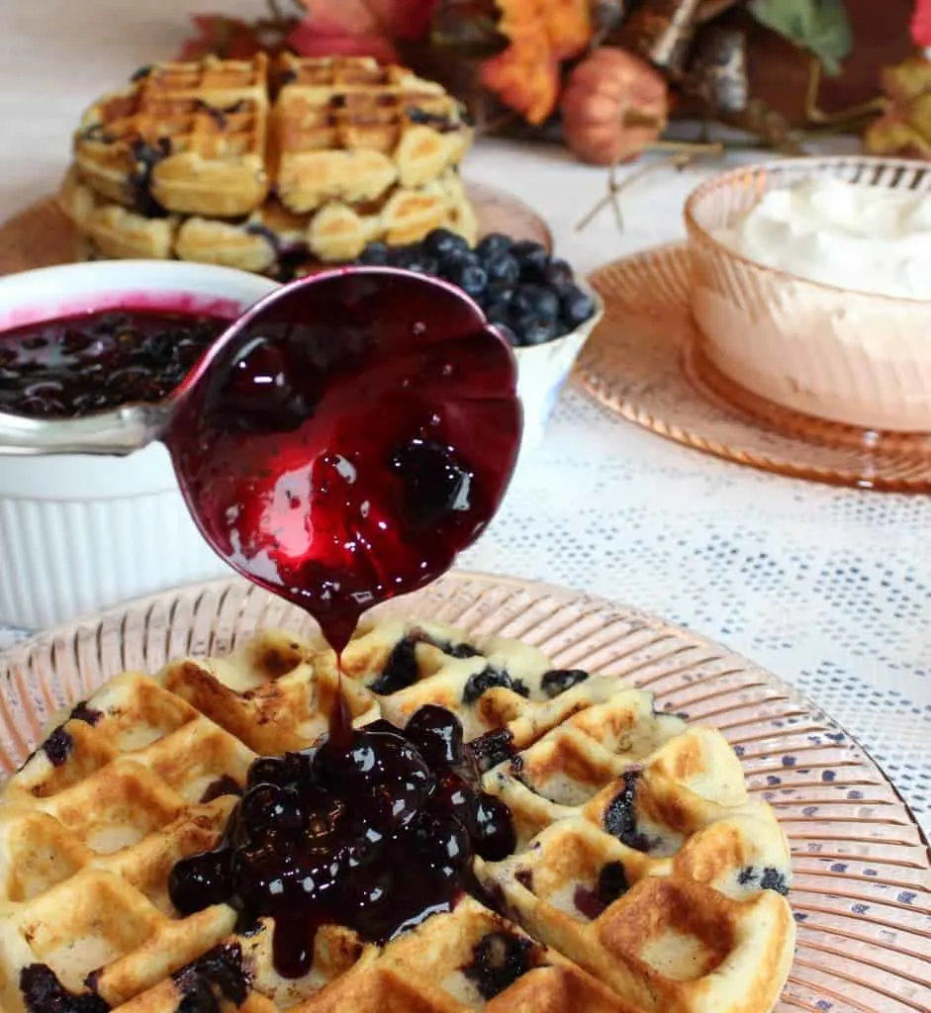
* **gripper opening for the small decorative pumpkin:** 2.2 inches.
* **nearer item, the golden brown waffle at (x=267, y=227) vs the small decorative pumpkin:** The golden brown waffle.
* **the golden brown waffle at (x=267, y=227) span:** 6.5 inches.
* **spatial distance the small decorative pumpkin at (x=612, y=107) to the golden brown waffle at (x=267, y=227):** 11.5 inches.
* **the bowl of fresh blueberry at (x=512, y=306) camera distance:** 32.3 inches.
